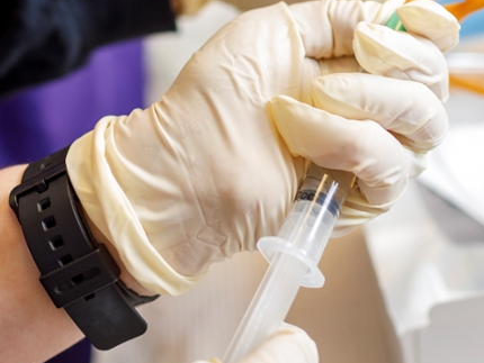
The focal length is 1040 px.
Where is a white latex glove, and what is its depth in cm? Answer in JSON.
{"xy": [266, 134], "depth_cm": 34.7}
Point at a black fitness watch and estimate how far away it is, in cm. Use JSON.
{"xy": [73, 256], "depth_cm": 34.3}
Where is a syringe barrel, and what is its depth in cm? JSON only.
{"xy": [292, 257], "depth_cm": 32.9}
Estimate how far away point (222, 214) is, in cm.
34.5
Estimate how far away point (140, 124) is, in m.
0.35
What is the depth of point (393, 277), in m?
0.40
